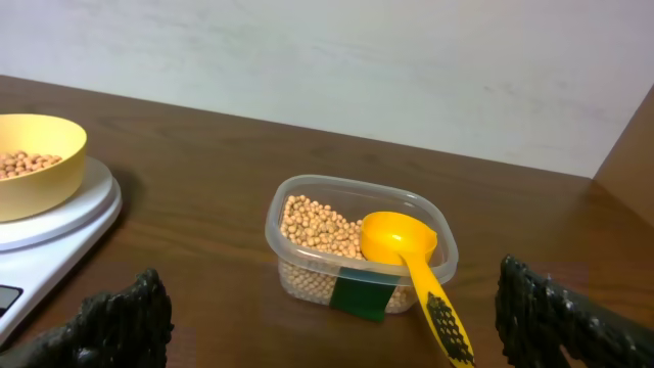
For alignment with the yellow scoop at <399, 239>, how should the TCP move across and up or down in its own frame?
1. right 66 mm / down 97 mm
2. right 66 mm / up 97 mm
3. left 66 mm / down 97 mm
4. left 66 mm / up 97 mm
1
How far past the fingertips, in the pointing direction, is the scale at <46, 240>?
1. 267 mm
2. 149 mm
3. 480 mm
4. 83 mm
2
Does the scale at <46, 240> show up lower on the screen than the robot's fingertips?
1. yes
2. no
2
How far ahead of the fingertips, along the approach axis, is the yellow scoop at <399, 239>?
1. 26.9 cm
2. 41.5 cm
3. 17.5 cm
3
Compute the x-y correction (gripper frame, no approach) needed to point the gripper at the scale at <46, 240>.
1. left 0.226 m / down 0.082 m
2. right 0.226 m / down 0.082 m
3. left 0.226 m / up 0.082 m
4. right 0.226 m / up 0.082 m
1
